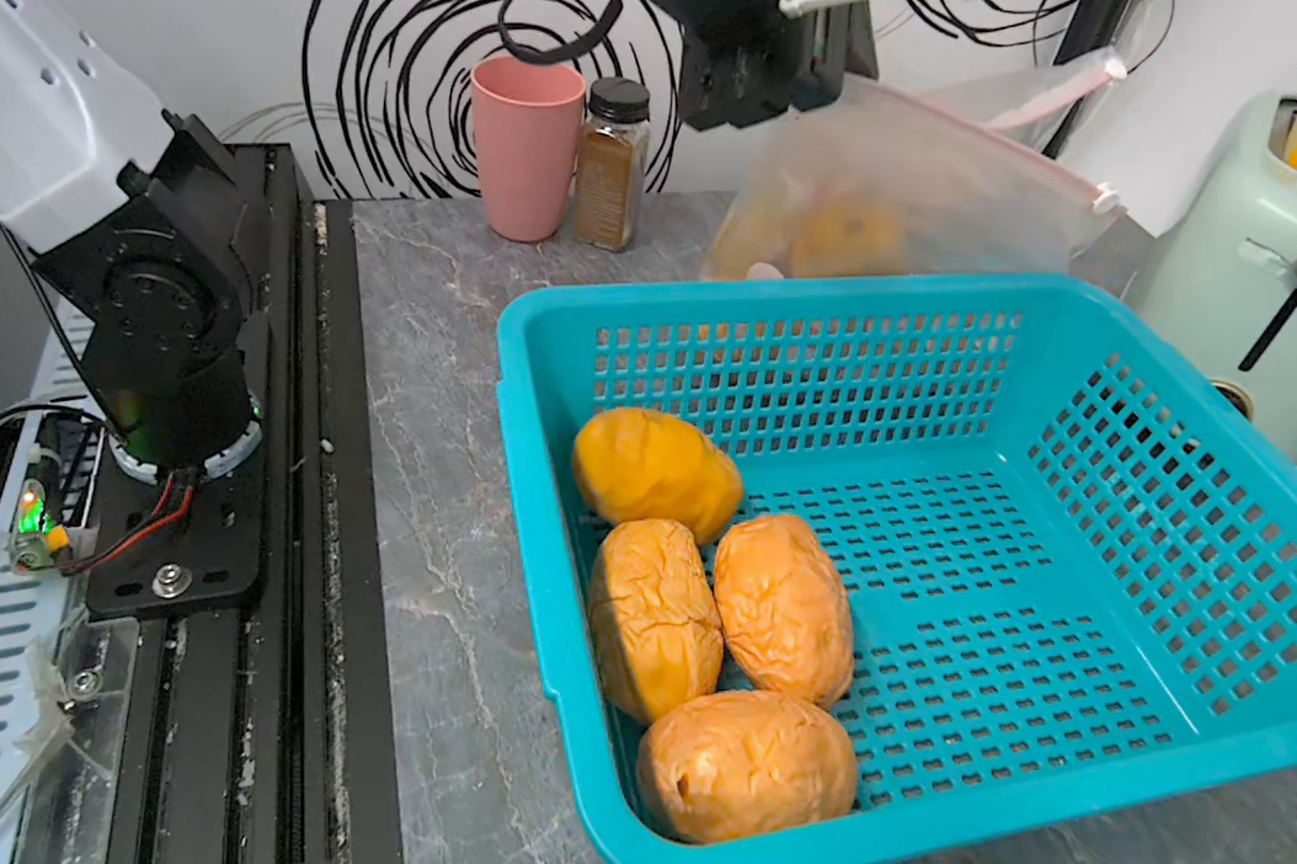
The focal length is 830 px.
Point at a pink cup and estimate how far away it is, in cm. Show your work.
Location: (526, 99)
Opposite edges: (474, 142), (574, 157)
Apparent span = sqrt((574 - 474)**2 + (157 - 142)**2) = 101 px
Actual span ~ 6.9 cm
Distance = focal length * actual span / apparent span = 830 * 6.9 / 101 = 56.7 cm
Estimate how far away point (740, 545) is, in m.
0.382
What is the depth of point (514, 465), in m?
0.319
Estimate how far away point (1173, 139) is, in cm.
75.4
